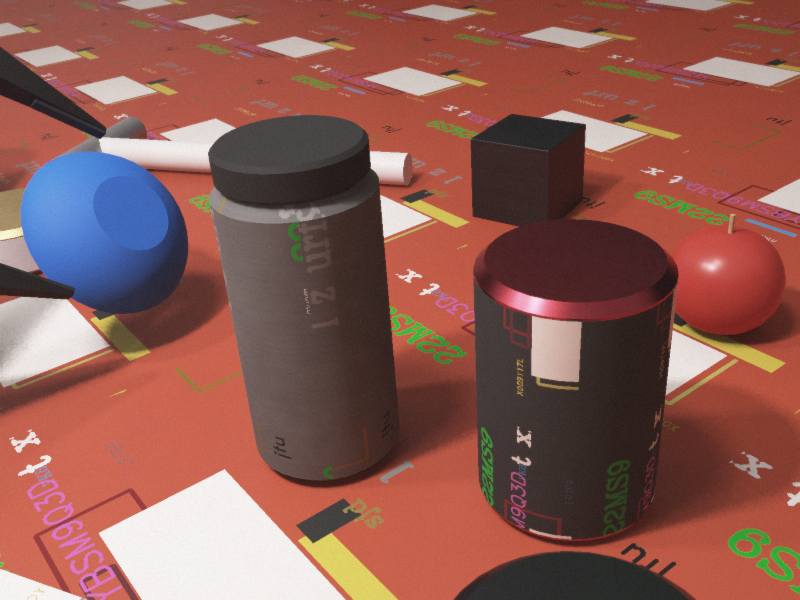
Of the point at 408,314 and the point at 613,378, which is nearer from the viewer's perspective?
the point at 613,378

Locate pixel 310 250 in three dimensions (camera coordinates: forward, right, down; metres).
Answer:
(0.317, -0.033, -0.018)

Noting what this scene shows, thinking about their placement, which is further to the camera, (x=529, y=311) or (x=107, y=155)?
(x=107, y=155)

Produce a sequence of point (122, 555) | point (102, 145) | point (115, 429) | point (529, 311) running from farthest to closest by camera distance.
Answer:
point (102, 145) → point (115, 429) → point (122, 555) → point (529, 311)

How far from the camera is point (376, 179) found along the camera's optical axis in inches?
13.32

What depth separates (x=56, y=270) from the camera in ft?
1.43

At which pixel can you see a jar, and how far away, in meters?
(308, 291), 0.325 meters

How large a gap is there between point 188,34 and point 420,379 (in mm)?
913

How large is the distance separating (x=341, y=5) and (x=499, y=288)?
3.622 feet

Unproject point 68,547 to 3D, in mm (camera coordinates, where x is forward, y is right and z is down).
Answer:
(355, -138, 103)

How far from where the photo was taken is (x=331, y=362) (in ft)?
1.12

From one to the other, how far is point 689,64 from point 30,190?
2.320 feet

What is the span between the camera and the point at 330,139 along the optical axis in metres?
0.33

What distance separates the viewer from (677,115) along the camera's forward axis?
76.9 cm

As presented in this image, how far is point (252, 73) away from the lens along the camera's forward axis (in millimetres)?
992

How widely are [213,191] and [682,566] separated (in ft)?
0.76

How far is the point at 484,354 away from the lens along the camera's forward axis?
31.9 cm

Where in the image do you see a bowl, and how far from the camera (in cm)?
(105,231), 44.0 cm

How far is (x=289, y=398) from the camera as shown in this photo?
0.35 m
